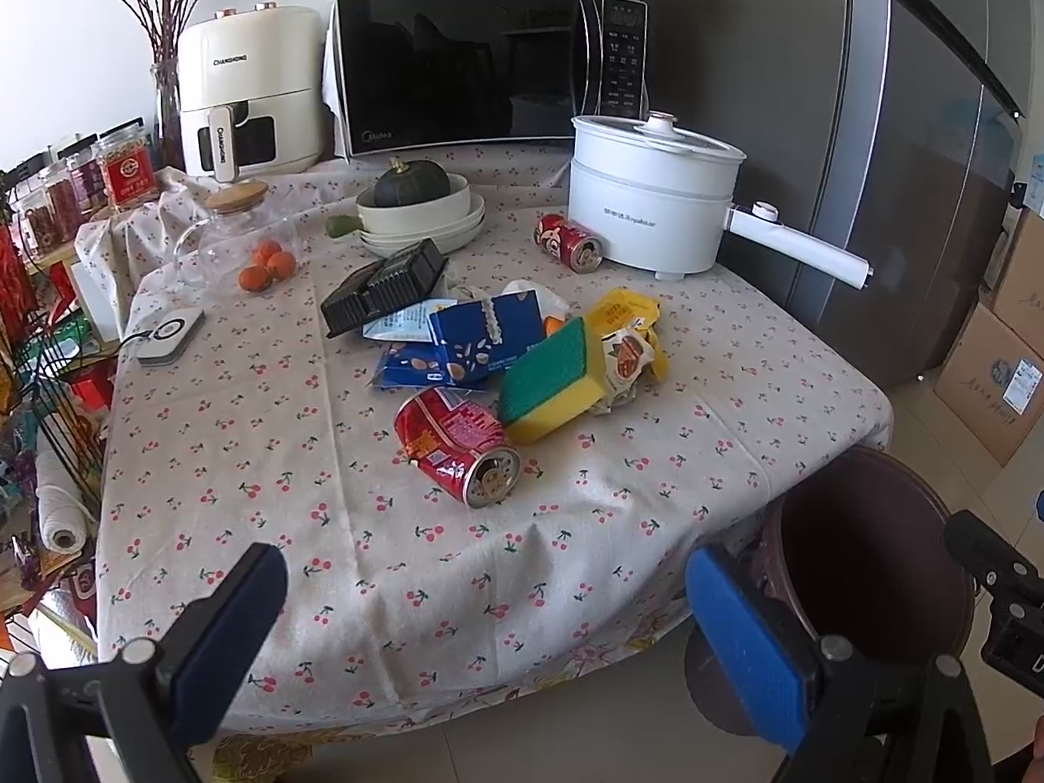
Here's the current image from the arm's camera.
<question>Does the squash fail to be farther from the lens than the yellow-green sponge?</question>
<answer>no</answer>
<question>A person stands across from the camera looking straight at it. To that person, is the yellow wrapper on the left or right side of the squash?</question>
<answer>left</answer>
